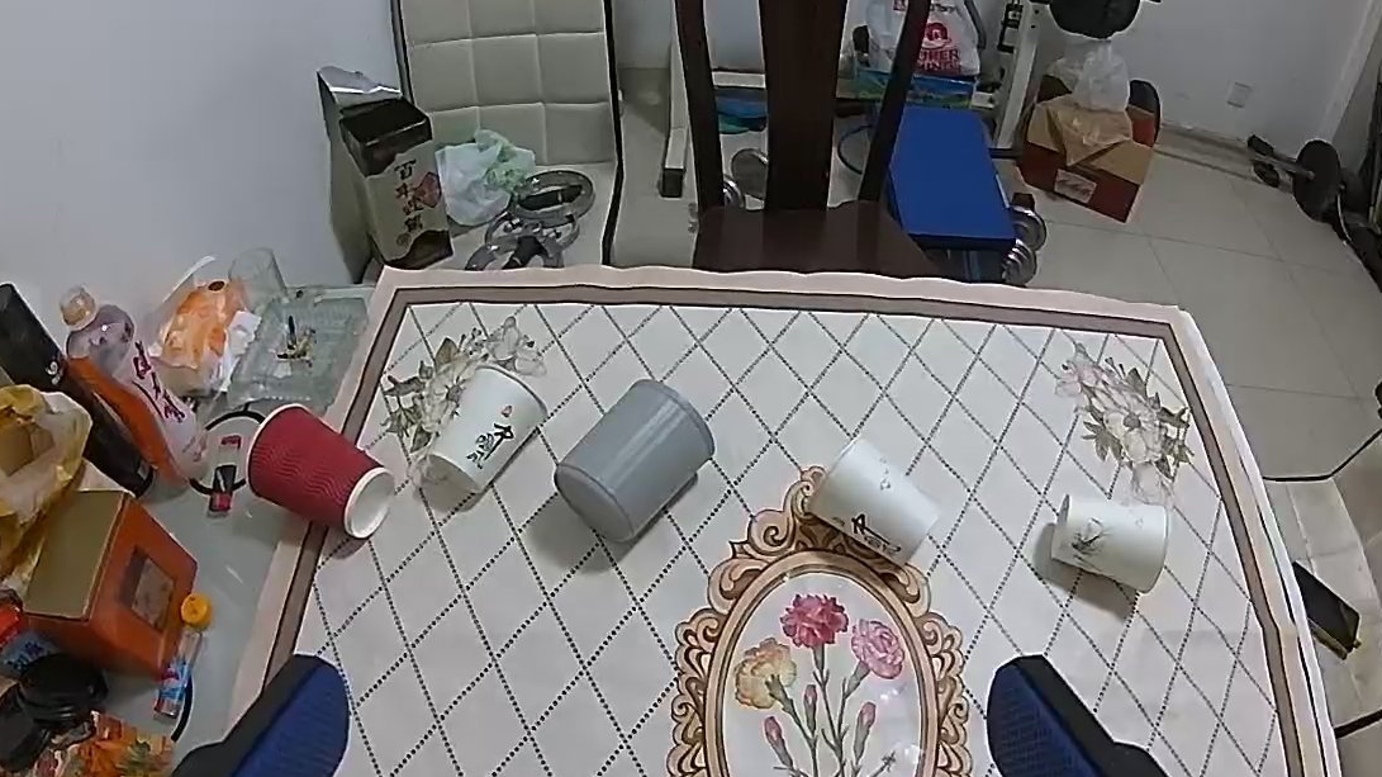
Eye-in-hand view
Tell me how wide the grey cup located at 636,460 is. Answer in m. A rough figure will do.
0.08 m

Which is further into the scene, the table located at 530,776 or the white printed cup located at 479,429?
the white printed cup

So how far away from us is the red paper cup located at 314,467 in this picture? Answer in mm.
578 mm

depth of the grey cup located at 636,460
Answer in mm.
570 mm

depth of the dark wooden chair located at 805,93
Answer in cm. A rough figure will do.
123 cm

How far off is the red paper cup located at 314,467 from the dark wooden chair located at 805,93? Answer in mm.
1034 mm

